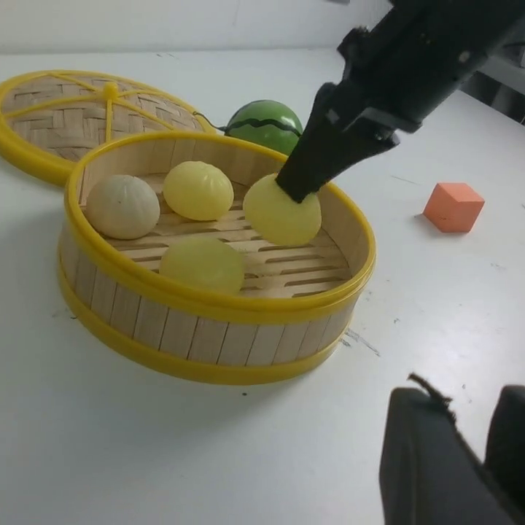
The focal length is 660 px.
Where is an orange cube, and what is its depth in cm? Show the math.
Pixel: (454, 207)
Opposite edges: (441, 231), (465, 183)
Size in pixels = √((465 - 441)² + (231 - 183)²) = 54 px
Physical size ≈ 5.1 cm
Depth = focal length · physical size / size in pixels = 660 · 5.1 / 54 = 62.3 cm
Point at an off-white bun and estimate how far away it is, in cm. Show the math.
Pixel: (121, 207)
Opposite edges: (122, 174), (122, 238)
Size in pixels = 238 - 174 = 64 px
Physical size ≈ 4.5 cm
Depth = focal length · physical size / size in pixels = 660 · 4.5 / 64 = 46.4 cm
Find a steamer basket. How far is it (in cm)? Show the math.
Pixel: (205, 343)
Opposite edges: (65, 219), (358, 299)
Size in pixels = √((358 - 65)² + (299 - 219)²) = 304 px
Physical size ≈ 19.0 cm
Depth = focal length · physical size / size in pixels = 660 · 19.0 / 304 = 41.2 cm
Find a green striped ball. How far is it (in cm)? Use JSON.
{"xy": [263, 121], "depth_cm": 57.4}
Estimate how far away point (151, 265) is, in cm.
43.7
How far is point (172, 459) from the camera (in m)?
0.356
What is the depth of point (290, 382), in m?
0.421
